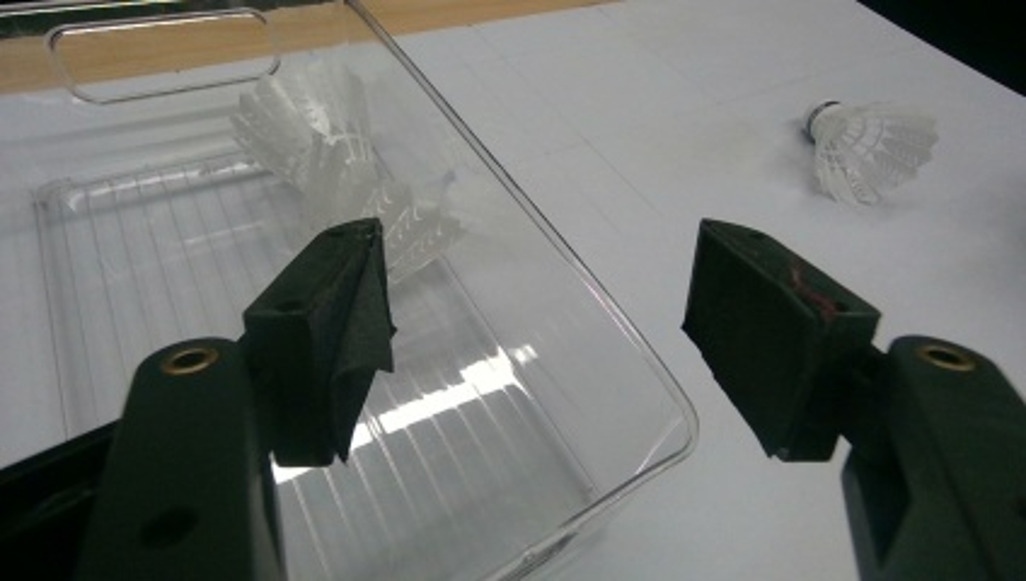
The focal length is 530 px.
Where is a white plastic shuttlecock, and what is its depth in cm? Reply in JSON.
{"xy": [874, 139], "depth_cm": 31.6}
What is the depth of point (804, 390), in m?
0.078
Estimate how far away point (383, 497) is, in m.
0.180
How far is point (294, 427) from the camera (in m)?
0.080
